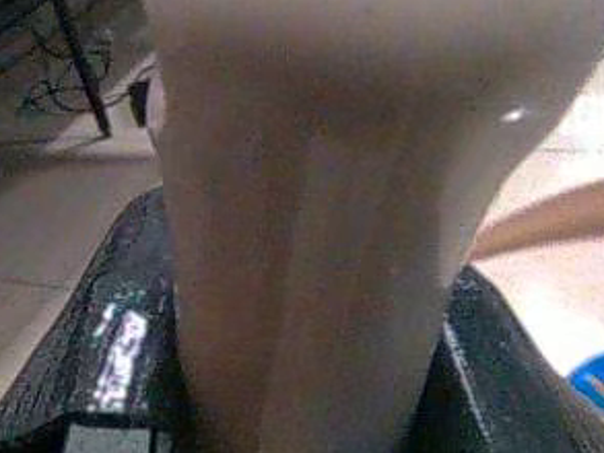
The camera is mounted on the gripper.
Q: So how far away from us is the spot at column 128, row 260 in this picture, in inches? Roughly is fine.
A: 3 inches
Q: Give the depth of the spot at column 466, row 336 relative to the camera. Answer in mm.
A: 66 millimeters
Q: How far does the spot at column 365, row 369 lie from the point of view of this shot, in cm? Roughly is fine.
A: 6 centimeters
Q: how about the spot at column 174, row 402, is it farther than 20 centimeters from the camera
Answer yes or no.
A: no
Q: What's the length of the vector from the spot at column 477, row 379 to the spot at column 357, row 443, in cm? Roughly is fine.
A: 1 centimeter
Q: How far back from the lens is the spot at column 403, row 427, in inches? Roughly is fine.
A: 3 inches
